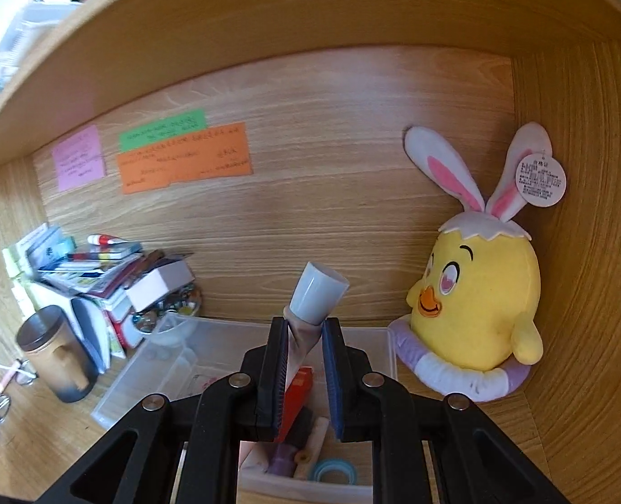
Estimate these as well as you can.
### Relative to the camera, is point (426, 331) nearer than point (354, 254)?
Yep.

### Relative to the camera, is point (512, 188) nearer than point (84, 121)?
Yep.

### Relative to the camera, is point (155, 41) nearer than point (357, 301)?
Yep.

### What's the depth to point (521, 186)? Give it in cm. Use a full sentence.
Relative to the camera, point (521, 186) sits at a depth of 19.6 cm.

### What's the as-the-crow-flies distance from point (512, 188) to point (354, 254)? Give it in cm. Use a full sentence.
The vector from point (512, 188) to point (354, 254) has a length of 20.5 cm.

